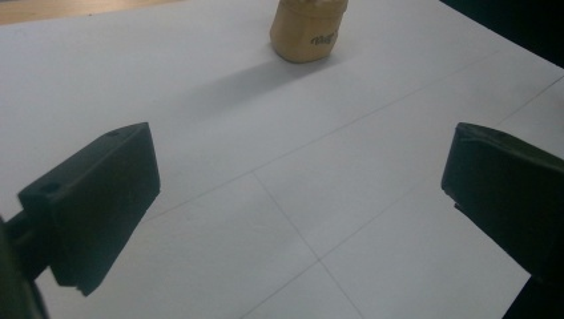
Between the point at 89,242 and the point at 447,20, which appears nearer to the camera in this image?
the point at 89,242

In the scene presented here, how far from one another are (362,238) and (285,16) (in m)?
0.254

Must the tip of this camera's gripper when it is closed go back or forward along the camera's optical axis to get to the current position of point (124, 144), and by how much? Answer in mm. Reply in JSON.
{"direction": "back", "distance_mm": 36}

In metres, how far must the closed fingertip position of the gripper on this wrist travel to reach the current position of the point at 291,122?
0.194

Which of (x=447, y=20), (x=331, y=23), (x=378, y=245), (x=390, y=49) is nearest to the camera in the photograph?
(x=378, y=245)

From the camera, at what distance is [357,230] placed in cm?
23.5

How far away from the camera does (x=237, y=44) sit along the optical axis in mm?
367

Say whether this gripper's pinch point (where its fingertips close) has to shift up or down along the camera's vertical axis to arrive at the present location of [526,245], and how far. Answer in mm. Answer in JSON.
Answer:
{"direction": "down", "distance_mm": 25}

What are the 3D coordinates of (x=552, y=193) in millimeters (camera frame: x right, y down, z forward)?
(58, 7, 61)

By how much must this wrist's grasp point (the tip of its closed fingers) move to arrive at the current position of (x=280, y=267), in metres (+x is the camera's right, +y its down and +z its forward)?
(-0.006, 0.082, 0.098)

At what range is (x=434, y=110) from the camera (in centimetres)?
35.1

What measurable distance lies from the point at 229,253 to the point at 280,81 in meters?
0.207

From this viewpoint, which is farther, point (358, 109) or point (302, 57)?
point (302, 57)

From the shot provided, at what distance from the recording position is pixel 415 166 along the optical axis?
0.947 feet

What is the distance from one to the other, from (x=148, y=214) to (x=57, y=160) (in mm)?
90

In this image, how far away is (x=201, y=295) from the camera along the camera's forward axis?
0.186 m

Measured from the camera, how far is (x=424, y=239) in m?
0.240

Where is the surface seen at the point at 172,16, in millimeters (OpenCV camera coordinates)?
(-146, -191, 382)

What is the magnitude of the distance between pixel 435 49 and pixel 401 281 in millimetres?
381

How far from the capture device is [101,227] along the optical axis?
0.065 metres

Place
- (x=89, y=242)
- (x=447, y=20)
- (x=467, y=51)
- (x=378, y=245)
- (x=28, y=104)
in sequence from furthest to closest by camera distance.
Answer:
(x=447, y=20), (x=467, y=51), (x=28, y=104), (x=378, y=245), (x=89, y=242)

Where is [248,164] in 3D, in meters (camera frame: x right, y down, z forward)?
(-0.030, 0.004, 0.257)

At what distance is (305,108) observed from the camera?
1.033 feet

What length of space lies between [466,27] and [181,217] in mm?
583

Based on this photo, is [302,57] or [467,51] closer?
[302,57]

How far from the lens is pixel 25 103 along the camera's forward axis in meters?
0.256

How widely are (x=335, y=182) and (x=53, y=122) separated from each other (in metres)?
0.253
